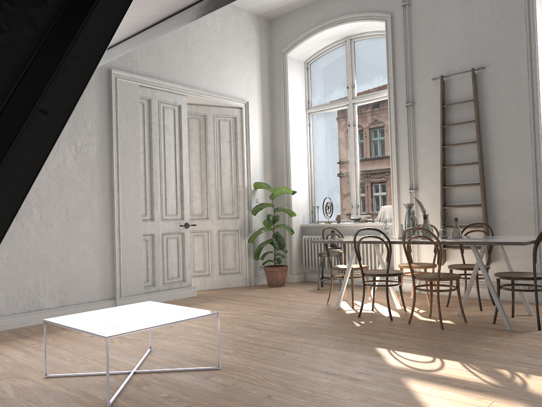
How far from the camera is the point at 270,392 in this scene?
2.78 metres

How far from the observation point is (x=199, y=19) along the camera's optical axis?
685cm

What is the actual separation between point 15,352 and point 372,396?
2954mm

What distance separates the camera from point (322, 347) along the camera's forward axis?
12.3 feet

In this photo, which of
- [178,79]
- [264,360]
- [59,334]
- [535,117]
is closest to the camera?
[264,360]

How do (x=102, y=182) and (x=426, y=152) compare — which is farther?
(x=426, y=152)

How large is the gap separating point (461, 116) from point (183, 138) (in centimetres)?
367

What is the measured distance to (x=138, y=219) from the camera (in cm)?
595

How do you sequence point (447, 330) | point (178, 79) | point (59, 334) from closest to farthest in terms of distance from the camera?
point (447, 330)
point (59, 334)
point (178, 79)

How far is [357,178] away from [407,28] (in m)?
2.28

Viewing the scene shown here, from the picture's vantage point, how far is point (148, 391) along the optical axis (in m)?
2.87

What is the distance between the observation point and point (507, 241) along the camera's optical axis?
402 cm

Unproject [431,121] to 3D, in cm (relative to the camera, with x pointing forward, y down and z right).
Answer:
(612, -113, 209)

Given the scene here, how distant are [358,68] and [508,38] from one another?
2.39m

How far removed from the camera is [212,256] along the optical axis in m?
7.14

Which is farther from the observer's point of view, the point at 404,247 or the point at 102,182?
the point at 102,182

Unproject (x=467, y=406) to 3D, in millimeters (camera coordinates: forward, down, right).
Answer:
(2502, 1058, 1048)

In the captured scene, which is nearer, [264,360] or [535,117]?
[264,360]

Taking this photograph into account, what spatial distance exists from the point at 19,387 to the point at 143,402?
942 mm

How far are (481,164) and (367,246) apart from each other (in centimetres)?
202

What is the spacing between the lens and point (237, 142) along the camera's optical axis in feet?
24.2

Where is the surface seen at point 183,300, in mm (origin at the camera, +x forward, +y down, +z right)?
(6193, 1228, -1156)

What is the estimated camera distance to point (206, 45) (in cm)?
692
